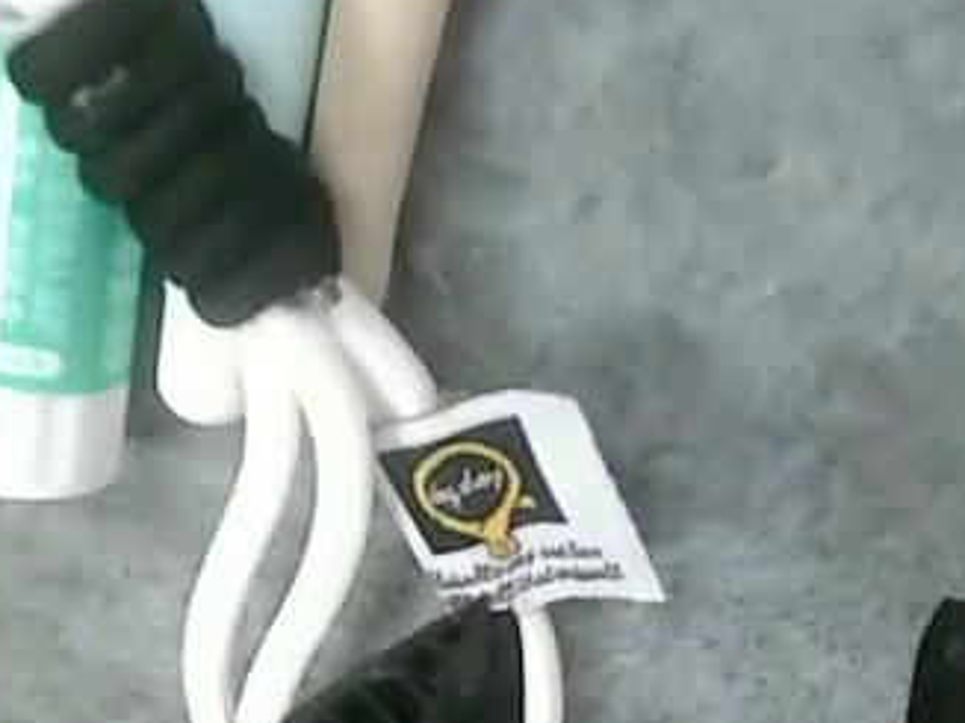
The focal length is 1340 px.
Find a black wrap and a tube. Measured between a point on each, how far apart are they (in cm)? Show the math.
Black wrap: pixel (178, 143), depth ≈ 11.6 cm
Tube: pixel (39, 278), depth ≈ 13.3 cm
Offset in the image plane ≈ 2.1 cm
Depth offset = 13.3 − 11.6 = 1.7 cm
Distance = √(offset in the image plane² + depth offset²) = √(2.1² + 1.7²) = 2.7 cm
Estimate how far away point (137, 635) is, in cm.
16.1
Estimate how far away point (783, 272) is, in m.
0.140
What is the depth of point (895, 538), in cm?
15.3
